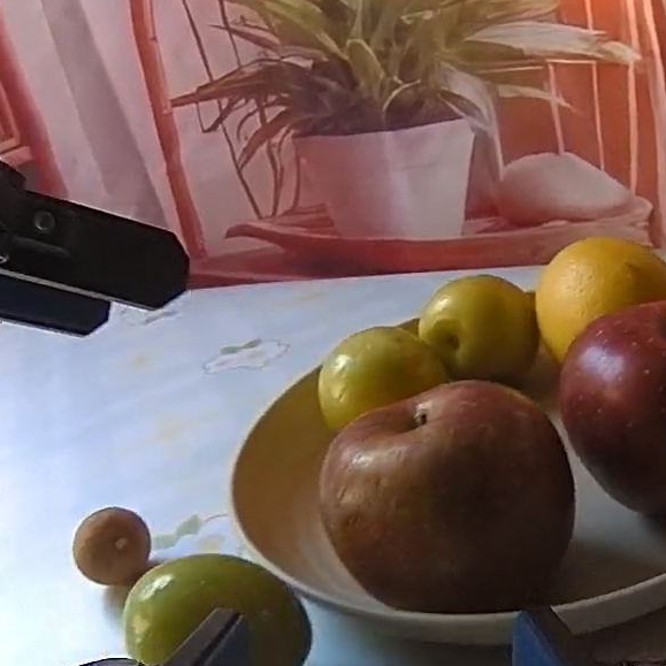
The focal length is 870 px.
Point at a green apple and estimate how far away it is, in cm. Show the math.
Position in the image: (385, 364)
Opposite edges: (319, 393), (428, 345)
Size in the image = sqrt((428 - 319)^2 + (393 - 345)^2) = 119 px
Actual size: about 4.2 cm
Distance = focal length * actual size / size in the image = 870 * 4.2 / 119 = 30.7 cm
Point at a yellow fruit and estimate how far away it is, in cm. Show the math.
Position in the image: (596, 276)
Opposite edges: (537, 316), (658, 255)
Size in the image = sqrt((658 - 537)^2 + (316 - 255)^2) = 136 px
Actual size: about 4.9 cm
Distance = focal length * actual size / size in the image = 870 * 4.9 / 136 = 31.3 cm
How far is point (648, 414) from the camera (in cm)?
21.0
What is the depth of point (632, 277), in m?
0.282
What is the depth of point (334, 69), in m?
0.561
